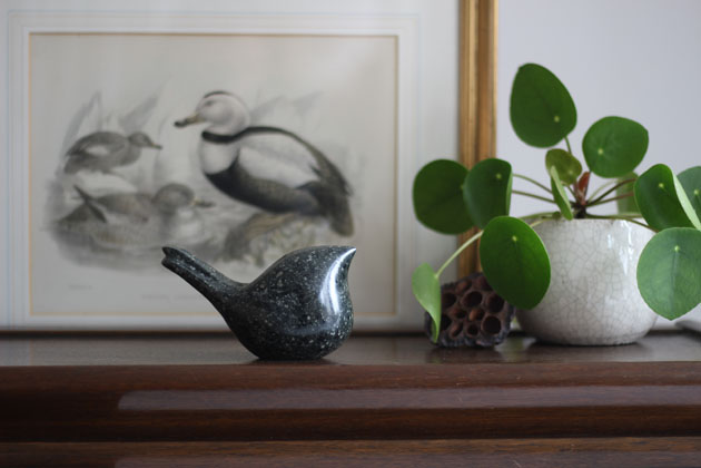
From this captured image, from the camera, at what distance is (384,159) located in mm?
770

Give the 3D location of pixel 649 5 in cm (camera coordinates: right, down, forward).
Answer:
(38, -29, 78)

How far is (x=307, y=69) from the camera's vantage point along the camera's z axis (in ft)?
2.52

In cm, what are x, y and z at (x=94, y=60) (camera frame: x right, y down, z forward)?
(-32, -21, 76)

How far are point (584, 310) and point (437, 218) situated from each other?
0.60ft

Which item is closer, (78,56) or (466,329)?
(466,329)

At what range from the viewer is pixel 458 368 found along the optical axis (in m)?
0.50

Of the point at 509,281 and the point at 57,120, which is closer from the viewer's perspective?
the point at 509,281

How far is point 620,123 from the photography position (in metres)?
0.62

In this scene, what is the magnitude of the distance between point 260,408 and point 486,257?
24 cm

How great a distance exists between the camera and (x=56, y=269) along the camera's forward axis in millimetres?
755

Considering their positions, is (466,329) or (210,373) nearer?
(210,373)

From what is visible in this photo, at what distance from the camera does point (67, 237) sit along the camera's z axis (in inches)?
29.8

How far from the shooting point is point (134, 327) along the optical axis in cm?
75

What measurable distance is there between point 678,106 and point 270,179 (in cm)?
52

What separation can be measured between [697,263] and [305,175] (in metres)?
0.43

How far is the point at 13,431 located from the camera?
0.49m

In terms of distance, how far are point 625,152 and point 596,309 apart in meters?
0.16

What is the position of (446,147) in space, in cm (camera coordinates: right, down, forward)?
(12, -11, 77)

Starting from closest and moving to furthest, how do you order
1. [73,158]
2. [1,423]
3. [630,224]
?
[1,423] < [630,224] < [73,158]

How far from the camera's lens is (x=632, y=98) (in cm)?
78

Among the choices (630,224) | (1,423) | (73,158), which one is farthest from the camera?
(73,158)

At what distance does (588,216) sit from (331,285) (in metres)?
0.29
